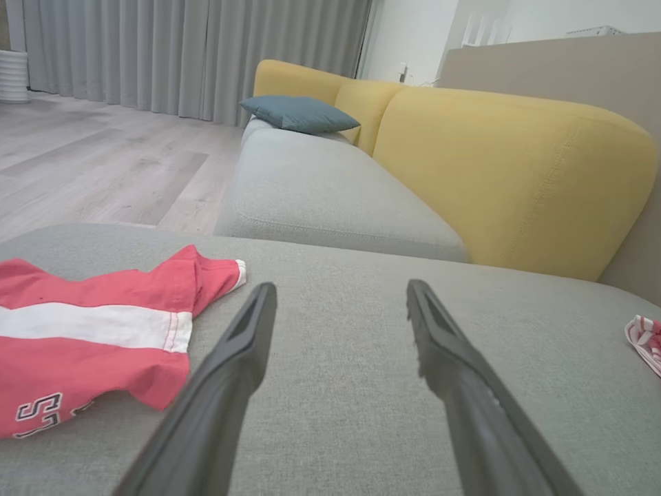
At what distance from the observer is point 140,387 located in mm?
207

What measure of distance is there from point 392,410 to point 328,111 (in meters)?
1.751

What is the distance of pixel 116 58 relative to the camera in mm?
3160

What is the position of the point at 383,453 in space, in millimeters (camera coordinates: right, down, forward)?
(36, 140, 221)

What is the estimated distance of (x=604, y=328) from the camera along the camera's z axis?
42.9cm

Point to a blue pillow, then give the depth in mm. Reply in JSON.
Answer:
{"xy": [299, 114], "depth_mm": 1680}

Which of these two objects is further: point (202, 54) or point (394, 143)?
point (202, 54)

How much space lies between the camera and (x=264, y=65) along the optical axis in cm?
273.6

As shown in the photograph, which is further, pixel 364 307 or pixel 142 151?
pixel 142 151

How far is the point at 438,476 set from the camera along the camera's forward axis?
0.699 ft

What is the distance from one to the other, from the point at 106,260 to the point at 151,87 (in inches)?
143.17

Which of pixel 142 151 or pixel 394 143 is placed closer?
pixel 394 143

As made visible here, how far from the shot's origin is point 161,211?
1370 millimetres

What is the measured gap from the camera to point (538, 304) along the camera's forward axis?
17.76 inches

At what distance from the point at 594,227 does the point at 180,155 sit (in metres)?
2.180

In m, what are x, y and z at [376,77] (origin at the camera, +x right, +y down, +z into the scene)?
(0.384, -1.420, 2.831)

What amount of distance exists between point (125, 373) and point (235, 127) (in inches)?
143.25

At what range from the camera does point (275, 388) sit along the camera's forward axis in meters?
0.249
